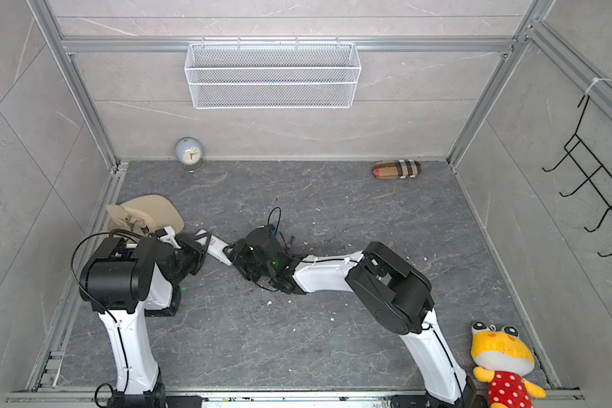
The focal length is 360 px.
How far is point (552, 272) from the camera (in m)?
0.869
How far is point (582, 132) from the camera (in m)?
0.778
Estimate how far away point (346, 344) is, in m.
0.847
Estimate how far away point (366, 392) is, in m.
0.791
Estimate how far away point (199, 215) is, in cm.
108.7
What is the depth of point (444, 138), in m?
1.209
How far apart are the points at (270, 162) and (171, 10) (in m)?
0.547
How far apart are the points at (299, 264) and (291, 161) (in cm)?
54.9
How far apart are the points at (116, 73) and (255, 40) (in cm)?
40.9
